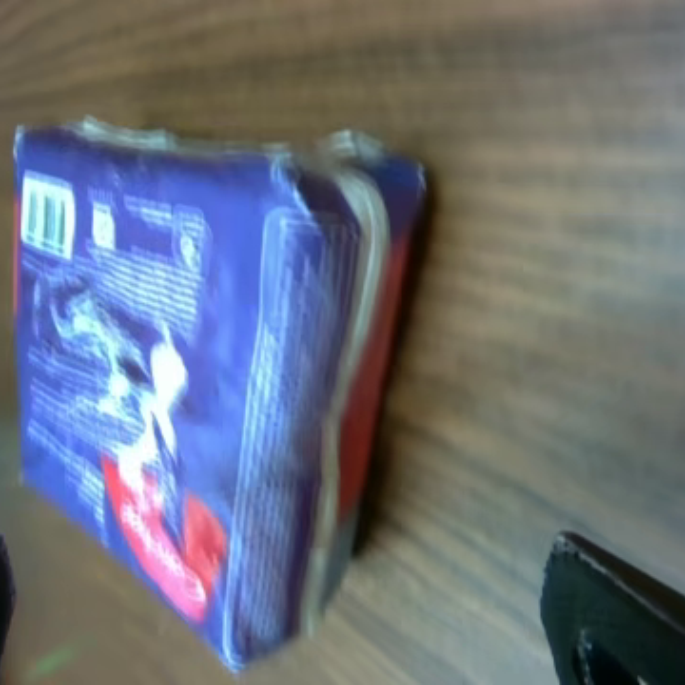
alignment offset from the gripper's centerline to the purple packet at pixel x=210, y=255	1.4 centimeters to the left, then 3.1 centimeters up.
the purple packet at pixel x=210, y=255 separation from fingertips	6.9 centimeters.
